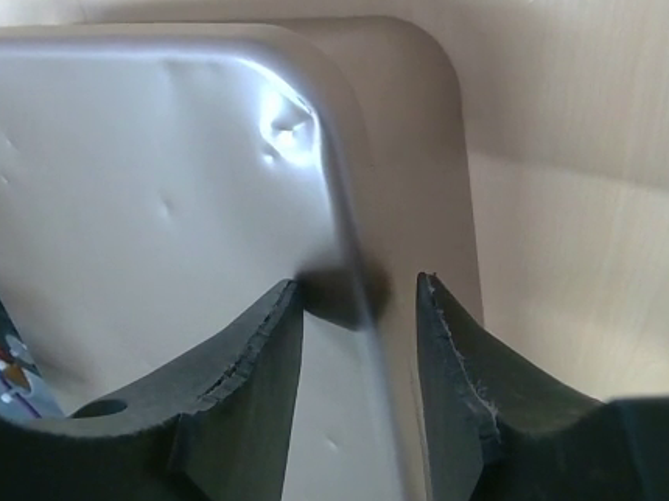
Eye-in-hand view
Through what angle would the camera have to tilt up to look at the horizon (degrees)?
41
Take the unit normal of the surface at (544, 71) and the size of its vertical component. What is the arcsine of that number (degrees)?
90
